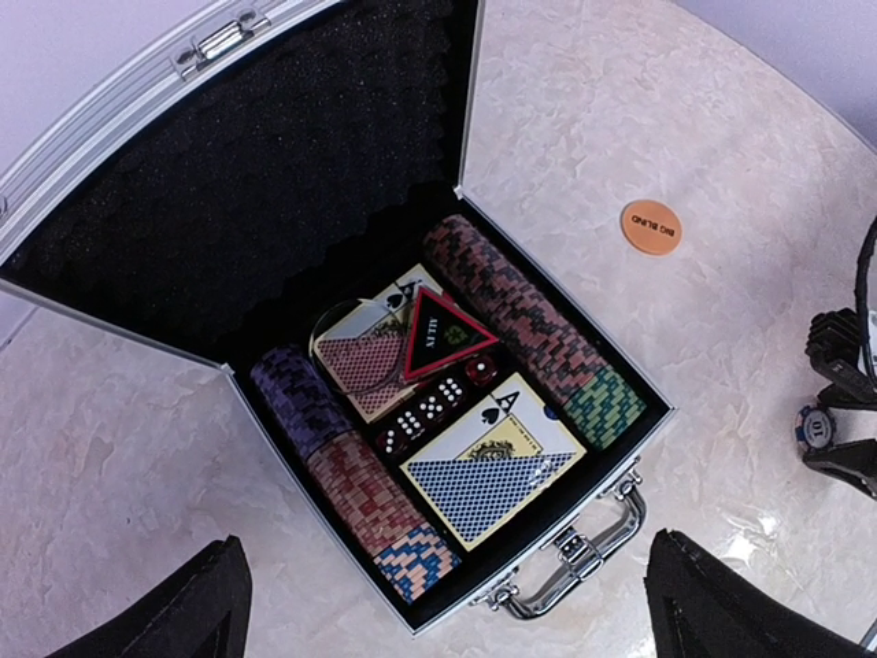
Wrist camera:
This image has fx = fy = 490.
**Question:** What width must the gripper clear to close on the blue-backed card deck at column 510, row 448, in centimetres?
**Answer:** 6.3 cm

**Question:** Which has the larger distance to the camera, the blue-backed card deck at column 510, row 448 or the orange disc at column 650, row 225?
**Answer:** the orange disc

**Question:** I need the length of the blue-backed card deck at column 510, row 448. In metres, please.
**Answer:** 0.090 m

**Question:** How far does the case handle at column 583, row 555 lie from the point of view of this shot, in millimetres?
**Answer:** 257 mm

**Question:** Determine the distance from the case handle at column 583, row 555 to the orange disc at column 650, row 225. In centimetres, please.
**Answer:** 24.2 cm

